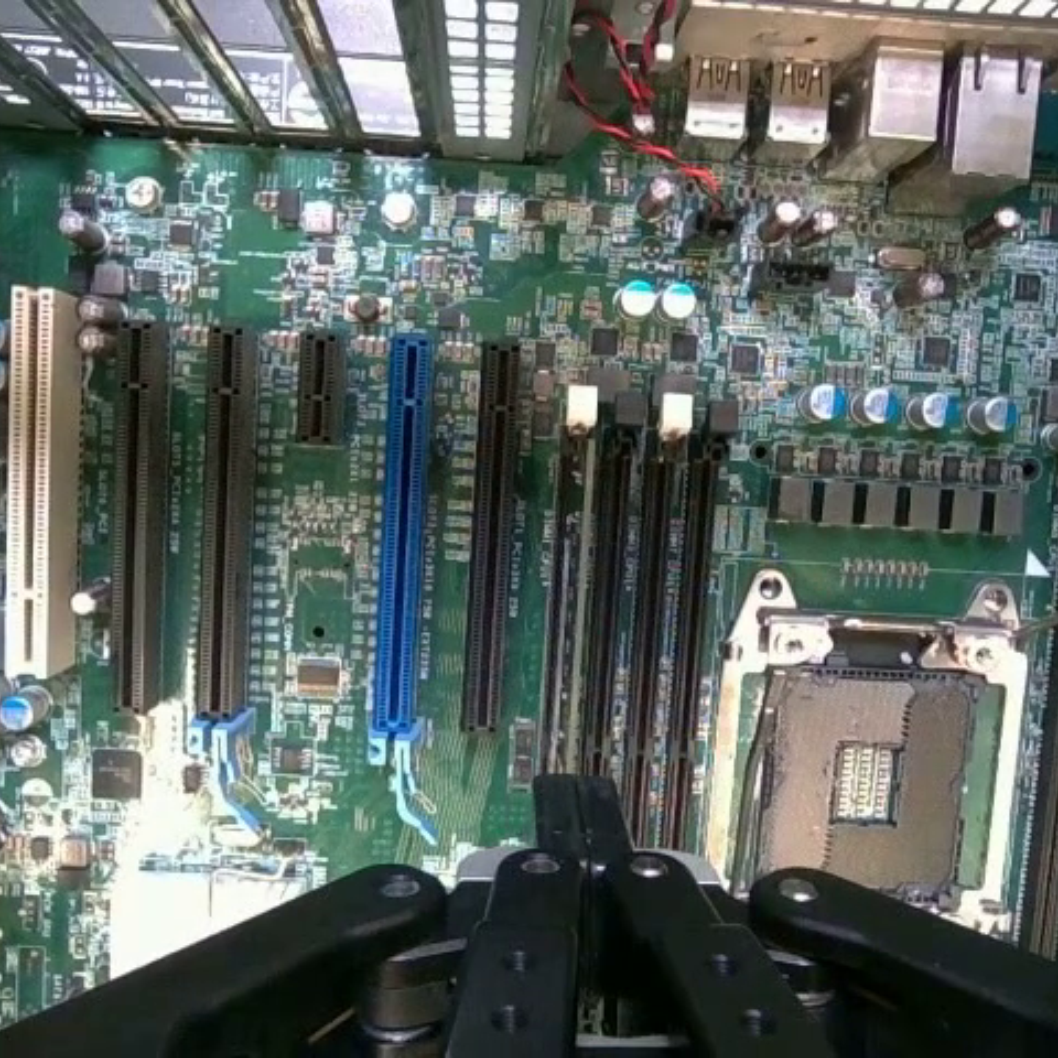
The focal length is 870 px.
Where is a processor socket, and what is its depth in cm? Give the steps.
Position in the image: (873, 750)
Edge pixels: (717, 740), (1016, 758)
Span in pixels = sqrt((1016 - 717)**2 + (758 - 740)**2) = 300 px
Physical span ~ 7.6 cm
Distance from the camera = focal length * physical span / span in pixels = 870 * 7.6 / 300 = 22.0 cm
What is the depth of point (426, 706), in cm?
20.9
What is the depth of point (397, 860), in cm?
21.2
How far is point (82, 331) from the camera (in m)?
0.189
